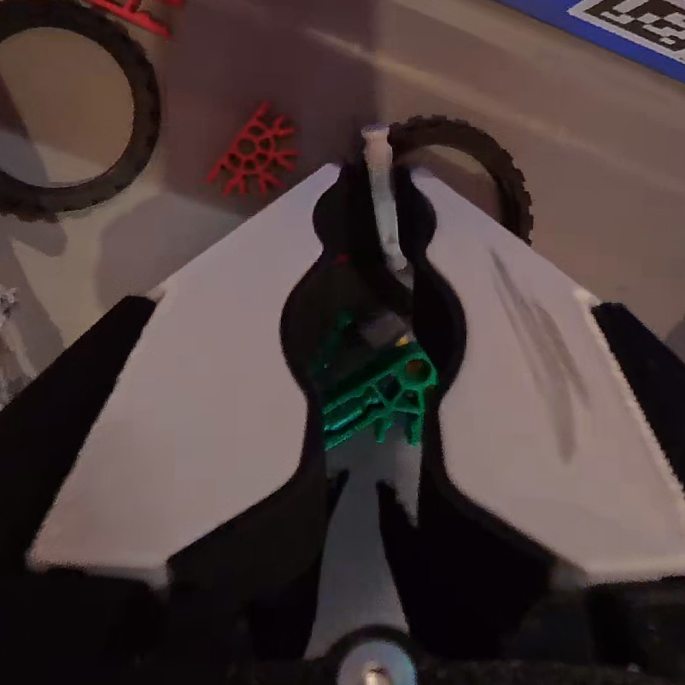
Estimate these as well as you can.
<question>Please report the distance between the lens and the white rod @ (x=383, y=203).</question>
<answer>14.3 cm</answer>
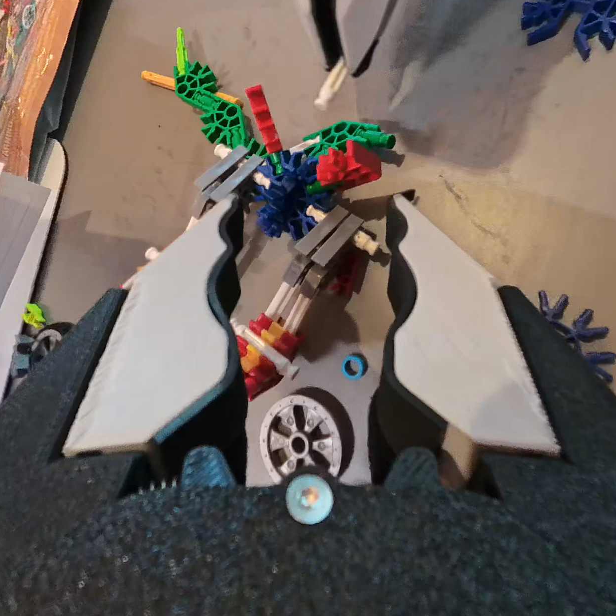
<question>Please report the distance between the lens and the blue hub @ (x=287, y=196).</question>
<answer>15.6 cm</answer>
